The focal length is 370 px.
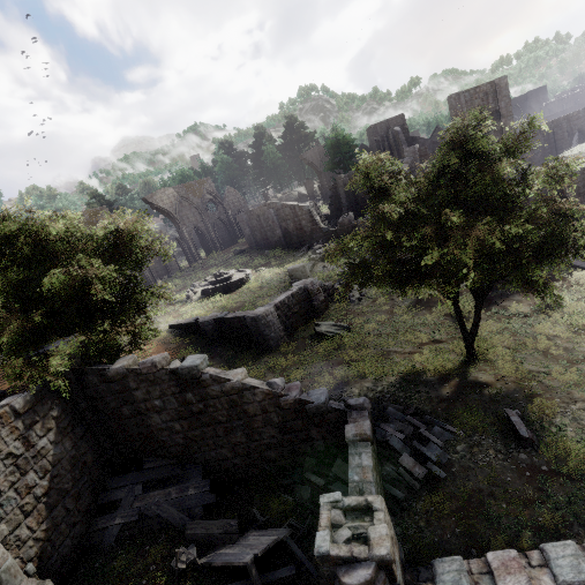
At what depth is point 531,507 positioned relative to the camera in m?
9.12

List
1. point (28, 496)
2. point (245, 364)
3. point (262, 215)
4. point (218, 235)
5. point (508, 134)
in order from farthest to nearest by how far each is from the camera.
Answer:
point (218, 235) > point (262, 215) > point (245, 364) > point (508, 134) > point (28, 496)

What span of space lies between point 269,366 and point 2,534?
12.5 m

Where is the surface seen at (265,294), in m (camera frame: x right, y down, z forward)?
(-2.19, 0.29, 31.92)

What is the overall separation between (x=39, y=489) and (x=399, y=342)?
15.8 metres

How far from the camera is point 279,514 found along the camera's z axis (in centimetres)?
1118

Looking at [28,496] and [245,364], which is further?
[245,364]

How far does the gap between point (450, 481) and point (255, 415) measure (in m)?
6.39

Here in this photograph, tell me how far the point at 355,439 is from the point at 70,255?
12.4m

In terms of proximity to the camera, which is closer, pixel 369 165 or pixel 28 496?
pixel 28 496

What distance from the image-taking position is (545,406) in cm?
1195

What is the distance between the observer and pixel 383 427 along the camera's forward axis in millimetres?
12167

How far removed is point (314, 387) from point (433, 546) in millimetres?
8858

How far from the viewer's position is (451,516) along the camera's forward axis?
956 centimetres

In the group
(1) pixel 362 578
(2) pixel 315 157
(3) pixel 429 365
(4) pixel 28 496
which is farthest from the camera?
(2) pixel 315 157

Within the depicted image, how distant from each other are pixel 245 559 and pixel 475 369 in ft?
37.8

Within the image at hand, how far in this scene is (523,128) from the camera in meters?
12.8

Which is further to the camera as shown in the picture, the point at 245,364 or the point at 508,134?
the point at 245,364

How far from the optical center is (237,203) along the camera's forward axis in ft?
182

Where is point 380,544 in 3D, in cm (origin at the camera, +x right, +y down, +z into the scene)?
(166, 476, 659)

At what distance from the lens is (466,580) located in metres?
6.91

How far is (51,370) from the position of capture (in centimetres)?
1163

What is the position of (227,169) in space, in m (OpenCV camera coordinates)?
(-13.01, -25.07, 78.66)
